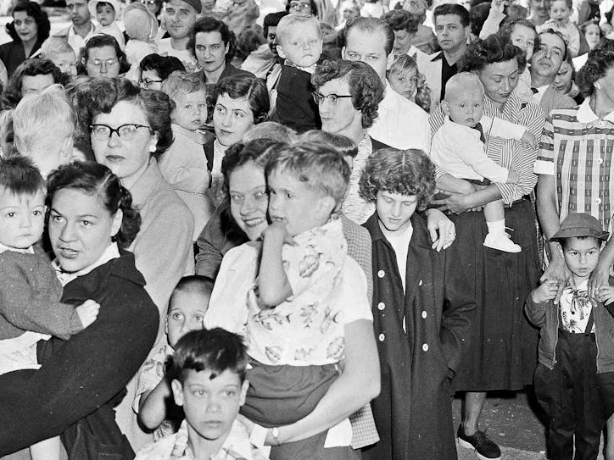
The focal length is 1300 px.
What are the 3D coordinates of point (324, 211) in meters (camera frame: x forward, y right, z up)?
(3.74, 0.05, 0.05)

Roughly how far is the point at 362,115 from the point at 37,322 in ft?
6.13

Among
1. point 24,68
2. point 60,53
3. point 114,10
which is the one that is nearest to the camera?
point 24,68

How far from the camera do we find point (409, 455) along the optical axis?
474cm

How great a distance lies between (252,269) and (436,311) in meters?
1.16

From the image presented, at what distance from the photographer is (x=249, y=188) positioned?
4303 millimetres

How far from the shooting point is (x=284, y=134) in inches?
192

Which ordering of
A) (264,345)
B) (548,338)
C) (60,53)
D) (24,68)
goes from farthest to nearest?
(60,53) → (24,68) → (548,338) → (264,345)

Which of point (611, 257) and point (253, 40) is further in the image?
point (253, 40)

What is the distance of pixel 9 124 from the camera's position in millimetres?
5362

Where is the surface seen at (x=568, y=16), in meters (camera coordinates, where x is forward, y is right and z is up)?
(11.53, 2.33, 1.90)

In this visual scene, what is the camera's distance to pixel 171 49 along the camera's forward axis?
31.7ft

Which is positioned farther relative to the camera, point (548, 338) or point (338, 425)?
point (548, 338)

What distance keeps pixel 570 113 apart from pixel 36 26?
18.5 ft

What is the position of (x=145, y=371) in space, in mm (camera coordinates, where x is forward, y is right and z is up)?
(4312, -538, -472)

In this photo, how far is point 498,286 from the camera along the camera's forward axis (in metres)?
6.64

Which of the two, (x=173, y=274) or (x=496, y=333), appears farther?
(x=496, y=333)

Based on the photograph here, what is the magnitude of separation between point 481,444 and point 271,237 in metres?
3.14

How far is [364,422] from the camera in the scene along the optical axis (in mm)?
4256

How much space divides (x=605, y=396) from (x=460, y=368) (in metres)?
0.86

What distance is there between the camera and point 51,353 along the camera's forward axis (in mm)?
3852

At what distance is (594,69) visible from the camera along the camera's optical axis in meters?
6.17

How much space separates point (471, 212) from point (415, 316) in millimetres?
1765
